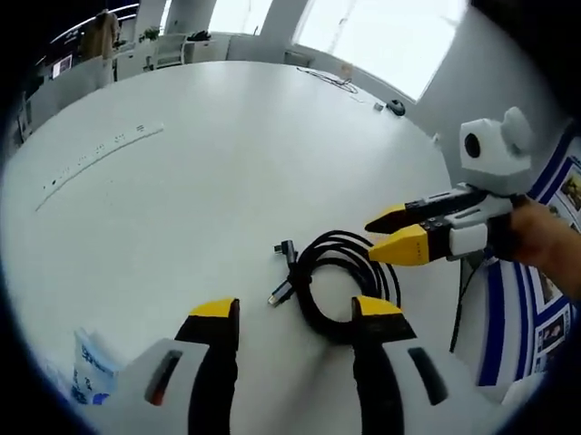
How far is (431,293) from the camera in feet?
0.696

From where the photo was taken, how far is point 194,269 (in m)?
0.146

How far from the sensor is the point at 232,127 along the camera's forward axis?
29.5 centimetres

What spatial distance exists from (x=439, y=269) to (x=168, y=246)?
38.2cm

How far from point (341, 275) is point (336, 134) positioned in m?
0.331

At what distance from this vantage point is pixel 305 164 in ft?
0.945

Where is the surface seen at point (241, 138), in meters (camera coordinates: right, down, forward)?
(-0.086, -0.124, 0.281)

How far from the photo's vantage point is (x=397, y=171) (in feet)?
1.322

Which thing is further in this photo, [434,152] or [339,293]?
[434,152]

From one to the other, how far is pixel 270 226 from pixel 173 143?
198 mm

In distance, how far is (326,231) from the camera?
22.0cm

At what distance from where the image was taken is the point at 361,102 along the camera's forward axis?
2.675 ft

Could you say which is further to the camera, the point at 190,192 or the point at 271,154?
the point at 271,154

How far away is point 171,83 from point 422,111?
6.688 ft

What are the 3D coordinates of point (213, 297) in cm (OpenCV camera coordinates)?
(-6.8, 6.8, 13.8)

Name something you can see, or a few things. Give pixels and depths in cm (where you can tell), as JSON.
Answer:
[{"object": "coiled black cable", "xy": [342, 282]}, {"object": "large white table", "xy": [227, 163], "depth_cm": 23.6}]

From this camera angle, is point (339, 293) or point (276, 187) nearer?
point (339, 293)

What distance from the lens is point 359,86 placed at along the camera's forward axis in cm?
165.7
